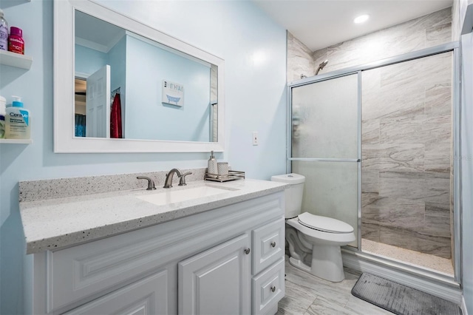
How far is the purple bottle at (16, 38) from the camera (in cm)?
85.7
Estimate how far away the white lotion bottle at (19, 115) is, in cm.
85.6
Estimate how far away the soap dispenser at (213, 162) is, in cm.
158.5
